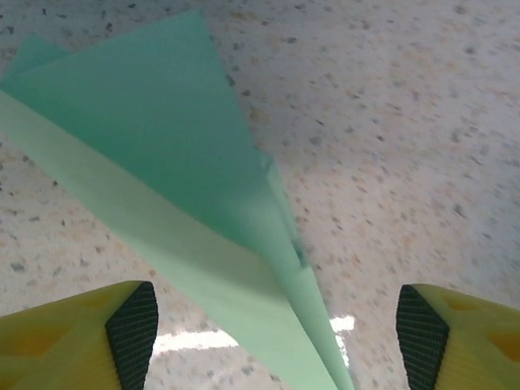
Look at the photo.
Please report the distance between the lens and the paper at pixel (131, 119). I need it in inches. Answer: 5.4
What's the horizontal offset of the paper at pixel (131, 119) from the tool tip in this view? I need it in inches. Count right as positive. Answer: -2.0
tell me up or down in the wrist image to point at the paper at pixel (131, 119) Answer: up
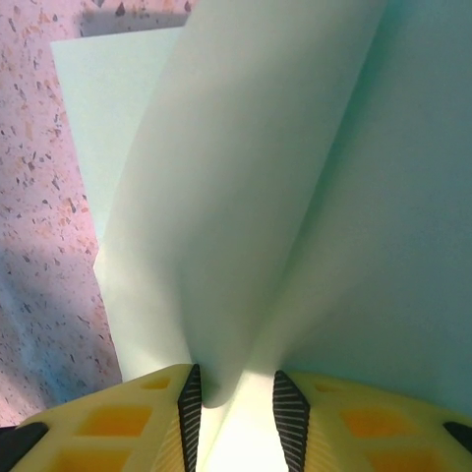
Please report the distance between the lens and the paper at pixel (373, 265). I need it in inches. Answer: 2.7
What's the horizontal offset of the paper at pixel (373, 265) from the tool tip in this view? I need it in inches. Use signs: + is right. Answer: +0.9
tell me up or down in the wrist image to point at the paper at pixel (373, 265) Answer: up
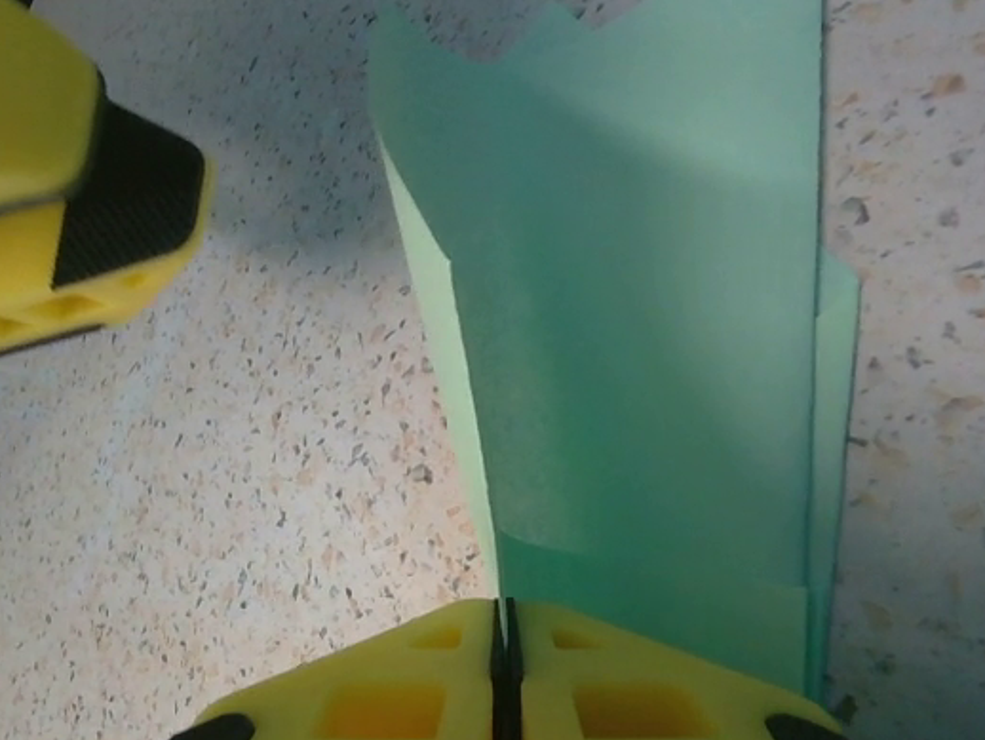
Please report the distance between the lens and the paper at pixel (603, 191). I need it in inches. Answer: 5.1
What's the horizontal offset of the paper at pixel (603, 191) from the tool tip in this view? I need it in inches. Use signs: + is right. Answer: +0.7
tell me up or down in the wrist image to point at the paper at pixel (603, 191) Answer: up
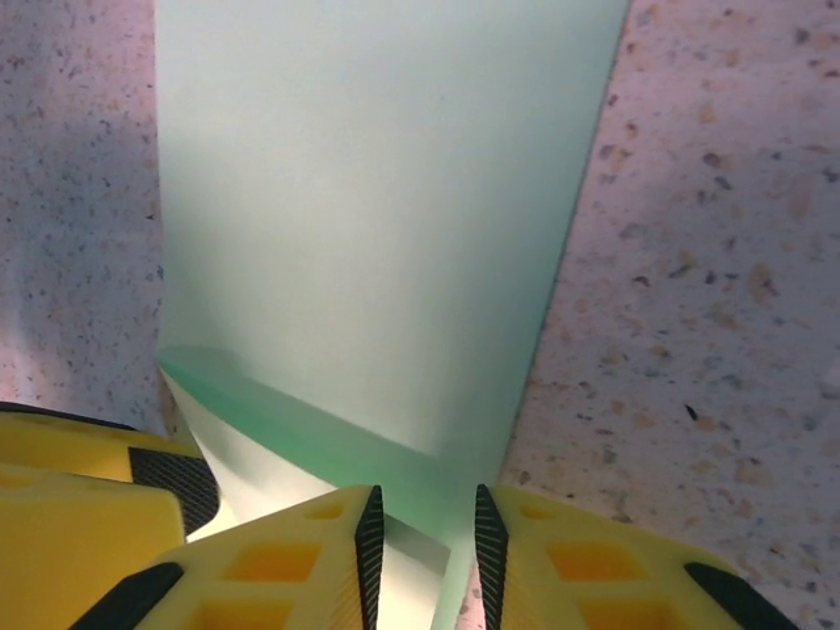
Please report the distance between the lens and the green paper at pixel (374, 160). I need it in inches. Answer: 4.1
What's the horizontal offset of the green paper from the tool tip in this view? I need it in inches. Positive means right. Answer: -0.4
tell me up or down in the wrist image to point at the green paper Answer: up
